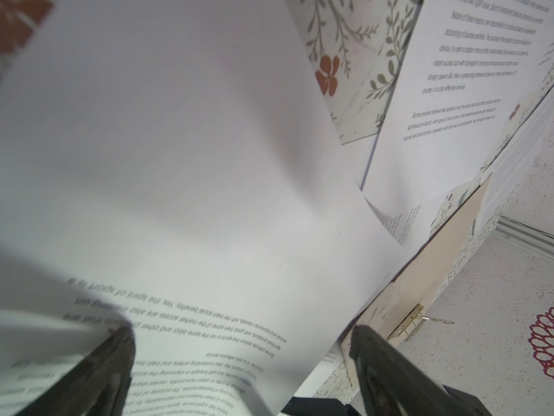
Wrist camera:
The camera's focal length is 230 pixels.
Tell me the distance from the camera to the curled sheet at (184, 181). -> Around 0.07m
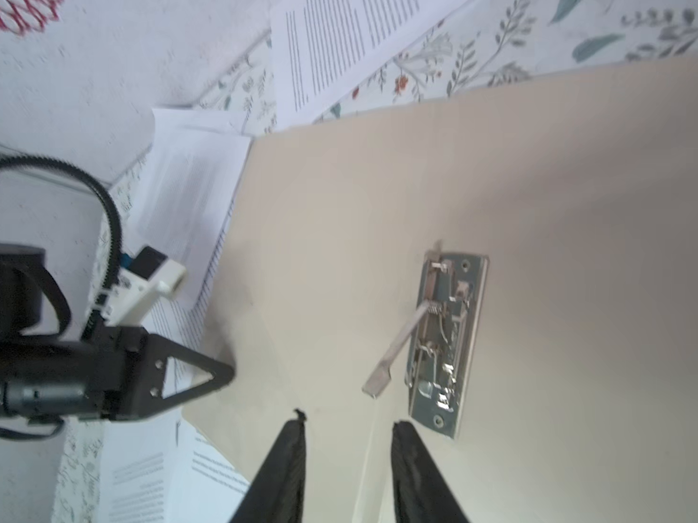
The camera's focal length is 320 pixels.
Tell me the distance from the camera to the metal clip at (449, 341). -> Around 0.19m
